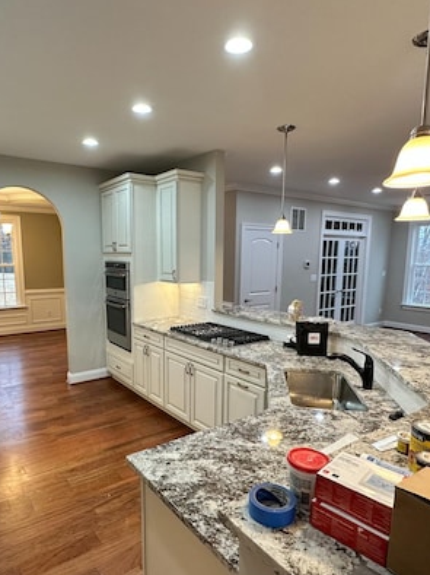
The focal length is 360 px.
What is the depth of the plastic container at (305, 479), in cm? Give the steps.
Edge pixels: (324, 453), (300, 509)
Real span ≈ 14.2 cm
Span in pixels = √((324 − 300)² + (509 − 453)²) = 61 px
Depth = focal length × real span ÷ span in pixels = 360 × 14.2 ÷ 61 = 83.8 cm
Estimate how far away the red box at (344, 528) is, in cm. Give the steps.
Edge pixels: (310, 511), (387, 553)
Real span ≈ 17.4 cm
Span in pixels = √((387 − 310)² + (553 − 511)²) = 88 px
Depth = focal length × real span ÷ span in pixels = 360 × 17.4 ÷ 88 = 71.2 cm
